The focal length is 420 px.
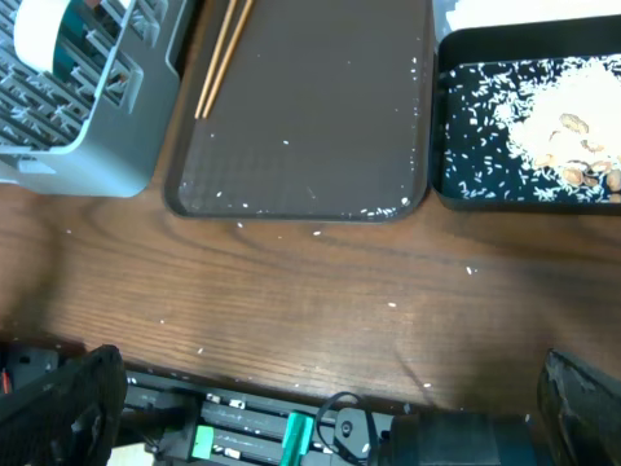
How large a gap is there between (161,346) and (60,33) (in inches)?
15.33

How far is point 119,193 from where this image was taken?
511 mm

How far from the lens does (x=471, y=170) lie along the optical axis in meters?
0.39

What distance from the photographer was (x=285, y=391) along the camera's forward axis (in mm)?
381

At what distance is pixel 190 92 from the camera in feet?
1.78

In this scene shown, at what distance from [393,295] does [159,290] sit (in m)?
0.25

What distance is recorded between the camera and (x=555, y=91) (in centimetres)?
39.0

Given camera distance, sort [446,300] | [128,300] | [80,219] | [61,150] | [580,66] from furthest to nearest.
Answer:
[80,219]
[128,300]
[61,150]
[580,66]
[446,300]

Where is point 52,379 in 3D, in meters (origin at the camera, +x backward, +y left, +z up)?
(-0.080, 0.048, -0.027)

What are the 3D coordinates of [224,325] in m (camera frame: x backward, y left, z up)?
(-0.421, 0.085, -0.092)

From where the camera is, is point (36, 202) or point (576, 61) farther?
point (36, 202)

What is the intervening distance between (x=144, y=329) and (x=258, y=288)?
0.441 ft

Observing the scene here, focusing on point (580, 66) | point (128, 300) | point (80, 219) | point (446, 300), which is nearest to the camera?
point (446, 300)

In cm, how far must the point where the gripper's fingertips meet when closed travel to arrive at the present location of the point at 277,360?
31.1

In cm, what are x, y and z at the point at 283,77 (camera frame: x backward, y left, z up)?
(-50.4, 3.1, 18.7)

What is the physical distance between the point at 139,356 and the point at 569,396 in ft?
1.43

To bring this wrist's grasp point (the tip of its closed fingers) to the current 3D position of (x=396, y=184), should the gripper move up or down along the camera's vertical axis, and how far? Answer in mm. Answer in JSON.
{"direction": "up", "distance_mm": 82}

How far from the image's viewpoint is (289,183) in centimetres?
45.1

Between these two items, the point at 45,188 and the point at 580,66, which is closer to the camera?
the point at 580,66

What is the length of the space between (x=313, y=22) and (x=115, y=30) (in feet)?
0.82

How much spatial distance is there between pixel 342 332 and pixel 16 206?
48.6 centimetres

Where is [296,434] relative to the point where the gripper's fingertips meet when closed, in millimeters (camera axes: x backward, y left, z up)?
(-257, 14, -134)

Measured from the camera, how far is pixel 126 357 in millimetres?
445

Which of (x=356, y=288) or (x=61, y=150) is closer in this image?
(x=356, y=288)

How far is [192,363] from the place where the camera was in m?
0.42

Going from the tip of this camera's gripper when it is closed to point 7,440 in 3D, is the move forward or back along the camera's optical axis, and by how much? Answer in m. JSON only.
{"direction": "back", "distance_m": 0.029}

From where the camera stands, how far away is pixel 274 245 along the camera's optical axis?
1.419ft
